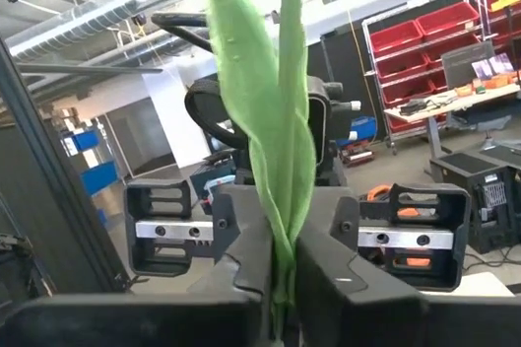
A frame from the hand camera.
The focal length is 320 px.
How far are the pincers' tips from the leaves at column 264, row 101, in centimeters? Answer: 4.5cm
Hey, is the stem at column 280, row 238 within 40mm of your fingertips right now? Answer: yep
